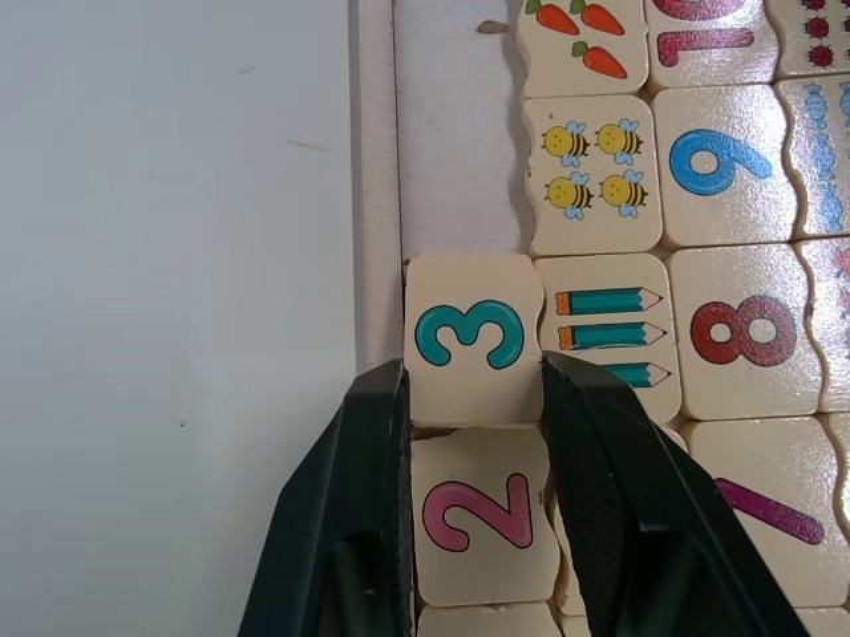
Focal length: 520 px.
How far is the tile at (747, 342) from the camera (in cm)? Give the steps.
True span ~ 3.5 cm
Opposite edges: (737, 247), (755, 417)
Span in pixels = sqrt((755 - 737)**2 + (417 - 247)**2) = 171 px
Distance from the camera = focal length * true span / span in pixels = 520 * 3.5 / 171 = 10.6 cm
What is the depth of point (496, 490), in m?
0.10
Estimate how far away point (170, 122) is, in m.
0.12
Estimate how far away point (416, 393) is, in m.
0.10
